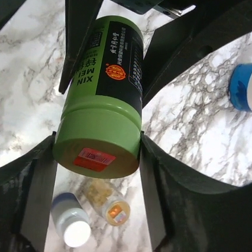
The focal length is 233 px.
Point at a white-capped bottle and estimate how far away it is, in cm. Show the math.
Position in the image: (69, 222)
Opposite edges: (56, 229), (84, 210)
Size in the image = sqrt((84 - 56)^2 + (229 - 210)^2) = 34 px
Real size: about 4.6 cm
Depth = focal length * real size / size in the image = 233 * 4.6 / 34 = 31.5 cm
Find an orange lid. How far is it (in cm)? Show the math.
Position in the image: (118, 213)
Opposite edges: (108, 223), (128, 203)
Size in the image = sqrt((128 - 108)^2 + (223 - 203)^2) = 28 px
Real size: about 3.8 cm
Depth = focal length * real size / size in the image = 233 * 3.8 / 28 = 31.6 cm
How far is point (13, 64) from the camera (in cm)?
34.7
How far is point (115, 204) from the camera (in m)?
0.332
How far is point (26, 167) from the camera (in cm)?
9.4
